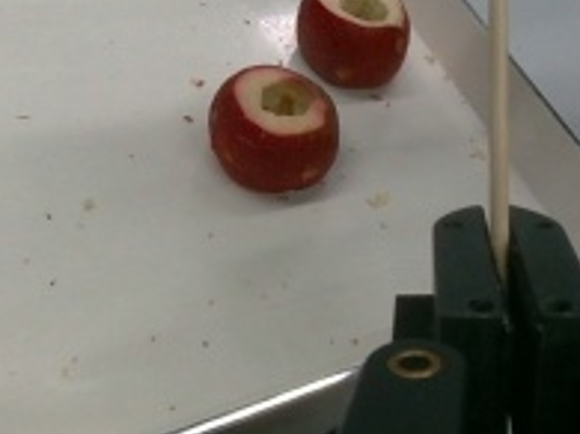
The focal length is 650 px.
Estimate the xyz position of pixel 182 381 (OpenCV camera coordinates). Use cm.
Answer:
(-1.9, 3.0, 12.3)

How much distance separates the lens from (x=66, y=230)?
0.14m

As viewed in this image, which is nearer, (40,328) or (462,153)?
(40,328)

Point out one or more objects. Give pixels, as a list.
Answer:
- thin wooden skewer [498, 49]

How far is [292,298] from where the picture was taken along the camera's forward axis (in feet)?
0.45

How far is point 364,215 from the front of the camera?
15.3 centimetres

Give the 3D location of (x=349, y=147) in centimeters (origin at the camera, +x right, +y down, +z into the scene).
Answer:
(1.6, -1.8, 16.6)

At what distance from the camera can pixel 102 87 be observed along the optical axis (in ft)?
0.54

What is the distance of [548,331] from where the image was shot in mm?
67

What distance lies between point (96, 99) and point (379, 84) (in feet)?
0.23

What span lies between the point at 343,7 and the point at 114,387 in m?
0.11

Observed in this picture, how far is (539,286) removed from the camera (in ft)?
0.24

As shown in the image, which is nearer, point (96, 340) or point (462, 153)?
point (96, 340)

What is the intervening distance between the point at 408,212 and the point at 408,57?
61 mm

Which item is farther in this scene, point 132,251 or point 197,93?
point 197,93

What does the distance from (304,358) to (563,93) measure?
0.13 metres

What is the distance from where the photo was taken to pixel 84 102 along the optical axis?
16.1 centimetres

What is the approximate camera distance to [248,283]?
0.450 ft
